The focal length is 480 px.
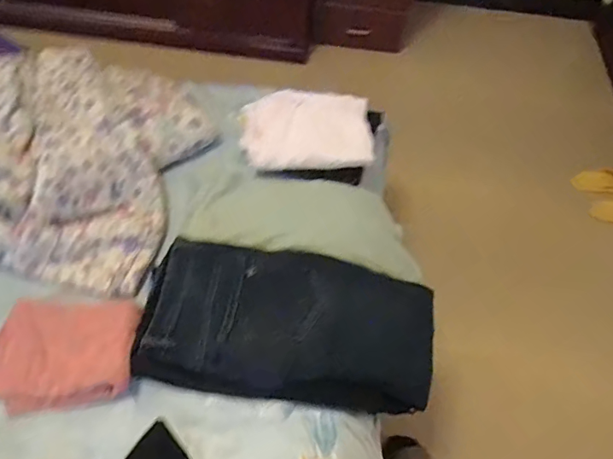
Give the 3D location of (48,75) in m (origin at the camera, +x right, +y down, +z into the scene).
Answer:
(-0.583, -0.348, 1.089)

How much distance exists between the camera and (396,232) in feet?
3.52

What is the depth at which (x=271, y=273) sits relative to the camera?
86.1 centimetres

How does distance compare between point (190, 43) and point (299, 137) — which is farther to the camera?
point (190, 43)

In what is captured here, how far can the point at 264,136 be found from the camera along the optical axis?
104.5 centimetres

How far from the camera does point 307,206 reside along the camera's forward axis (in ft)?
3.46

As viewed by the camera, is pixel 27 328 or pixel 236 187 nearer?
pixel 27 328

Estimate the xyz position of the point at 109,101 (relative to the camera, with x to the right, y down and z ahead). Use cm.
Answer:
(-41.1, -26.6, 100.7)

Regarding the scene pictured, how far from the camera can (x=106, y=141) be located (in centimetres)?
96.0

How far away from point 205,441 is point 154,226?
0.43m

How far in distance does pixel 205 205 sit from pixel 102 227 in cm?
20.4

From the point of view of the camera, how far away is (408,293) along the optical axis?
915mm

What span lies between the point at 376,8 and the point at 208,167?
120.5 cm

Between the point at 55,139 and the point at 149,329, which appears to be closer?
the point at 149,329

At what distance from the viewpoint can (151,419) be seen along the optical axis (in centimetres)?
80.7

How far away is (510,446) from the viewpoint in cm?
111.9

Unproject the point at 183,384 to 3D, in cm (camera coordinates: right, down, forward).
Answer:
(-21.1, 26.7, 83.3)

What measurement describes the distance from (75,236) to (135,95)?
37.7cm

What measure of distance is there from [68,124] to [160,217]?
25.8 centimetres

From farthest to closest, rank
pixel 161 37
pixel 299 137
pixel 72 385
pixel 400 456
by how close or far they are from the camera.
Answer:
pixel 161 37, pixel 400 456, pixel 299 137, pixel 72 385

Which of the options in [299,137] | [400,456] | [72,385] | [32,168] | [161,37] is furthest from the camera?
[161,37]

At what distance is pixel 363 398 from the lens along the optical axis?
32.55 inches

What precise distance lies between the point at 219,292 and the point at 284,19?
1502mm
